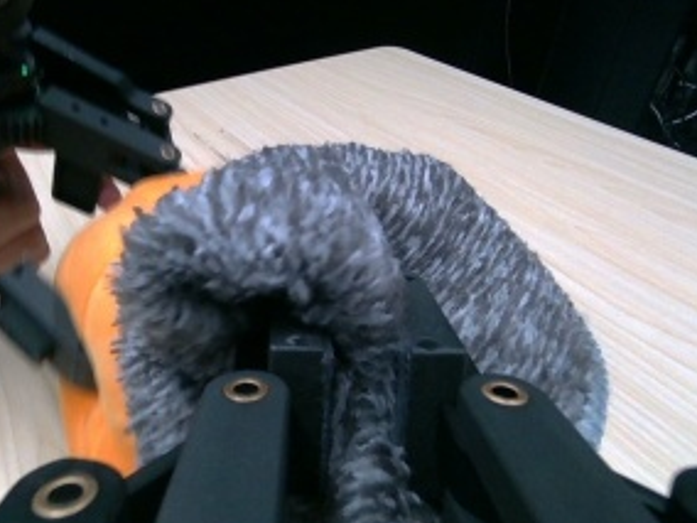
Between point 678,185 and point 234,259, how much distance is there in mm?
462

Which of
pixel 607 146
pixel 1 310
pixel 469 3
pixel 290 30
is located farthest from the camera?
pixel 469 3

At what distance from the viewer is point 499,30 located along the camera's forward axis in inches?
59.37

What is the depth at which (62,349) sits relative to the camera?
133 millimetres

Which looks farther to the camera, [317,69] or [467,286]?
[317,69]

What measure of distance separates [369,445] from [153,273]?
4.0 cm

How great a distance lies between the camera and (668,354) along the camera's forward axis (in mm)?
295

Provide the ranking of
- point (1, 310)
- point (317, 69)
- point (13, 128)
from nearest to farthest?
point (1, 310), point (13, 128), point (317, 69)

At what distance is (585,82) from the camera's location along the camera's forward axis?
1556 mm

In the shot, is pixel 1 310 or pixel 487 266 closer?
pixel 487 266

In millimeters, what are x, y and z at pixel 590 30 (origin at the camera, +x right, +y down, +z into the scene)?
(630, -608, 1481)

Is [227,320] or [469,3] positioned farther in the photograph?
[469,3]

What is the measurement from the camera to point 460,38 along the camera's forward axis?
4.946ft

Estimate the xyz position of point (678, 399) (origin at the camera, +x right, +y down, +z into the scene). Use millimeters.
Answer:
(156, 66, 272)

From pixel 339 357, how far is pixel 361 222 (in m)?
0.02

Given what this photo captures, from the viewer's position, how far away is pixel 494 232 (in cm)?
11.4

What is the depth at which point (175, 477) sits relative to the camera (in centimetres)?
5.3

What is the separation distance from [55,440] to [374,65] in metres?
0.55

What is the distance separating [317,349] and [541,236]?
33.1cm

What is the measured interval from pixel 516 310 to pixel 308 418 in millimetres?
53

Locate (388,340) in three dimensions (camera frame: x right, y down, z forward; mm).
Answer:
(6, 11, 79)

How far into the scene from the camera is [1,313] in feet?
0.43

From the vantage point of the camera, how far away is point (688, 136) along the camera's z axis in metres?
1.70
